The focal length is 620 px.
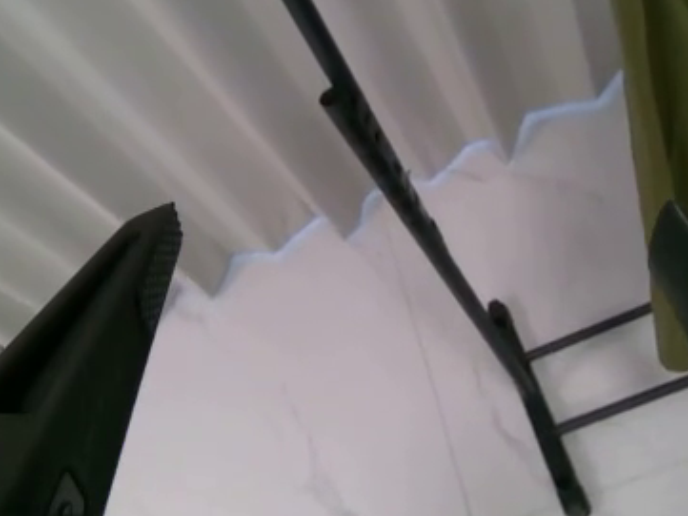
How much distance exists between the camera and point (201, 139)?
4.291 feet

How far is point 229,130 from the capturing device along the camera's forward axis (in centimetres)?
130.9

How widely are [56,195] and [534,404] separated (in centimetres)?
103.6

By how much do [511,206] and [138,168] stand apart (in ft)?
2.66

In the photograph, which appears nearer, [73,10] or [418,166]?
[73,10]

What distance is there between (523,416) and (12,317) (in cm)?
120.6

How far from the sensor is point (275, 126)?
50.69 inches

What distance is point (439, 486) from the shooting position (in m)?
1.08

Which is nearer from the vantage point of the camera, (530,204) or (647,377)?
(647,377)

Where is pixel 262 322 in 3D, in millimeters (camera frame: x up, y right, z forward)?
(-152, -190, 1473)

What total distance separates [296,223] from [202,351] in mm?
385

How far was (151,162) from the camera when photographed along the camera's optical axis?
1334 mm

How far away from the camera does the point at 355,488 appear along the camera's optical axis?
3.767ft

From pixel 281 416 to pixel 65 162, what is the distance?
674mm

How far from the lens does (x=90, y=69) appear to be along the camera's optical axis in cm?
112.7

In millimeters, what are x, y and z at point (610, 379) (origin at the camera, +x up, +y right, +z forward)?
(-208, 457, 1040)

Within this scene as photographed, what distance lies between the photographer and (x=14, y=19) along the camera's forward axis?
1.03 m

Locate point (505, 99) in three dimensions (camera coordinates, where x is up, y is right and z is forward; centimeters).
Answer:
(34.8, 35.7, 132.9)

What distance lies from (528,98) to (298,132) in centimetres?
52.5

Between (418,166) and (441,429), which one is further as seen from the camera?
(418,166)

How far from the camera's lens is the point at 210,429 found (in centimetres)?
136.6
